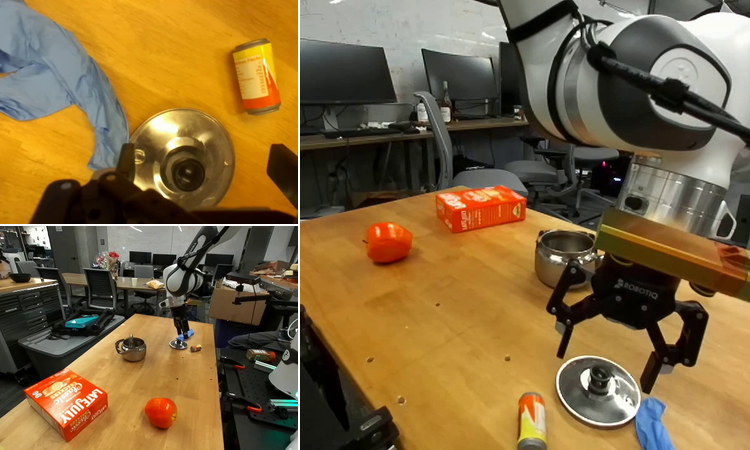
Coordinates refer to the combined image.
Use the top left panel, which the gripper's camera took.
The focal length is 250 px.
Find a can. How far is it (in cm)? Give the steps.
Pixel: (256, 77)
Endpoints: (250, 41), (265, 113)
Apparent size = sqrt((265 - 250)**2 + (113 - 41)**2) = 74 px
Actual size ~ 5.5 cm
Depth = focal length * actual size / apparent size = 250 * 5.5 / 74 = 18.6 cm
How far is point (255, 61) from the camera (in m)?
0.19
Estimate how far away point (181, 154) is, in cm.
18.7
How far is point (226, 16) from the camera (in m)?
0.20
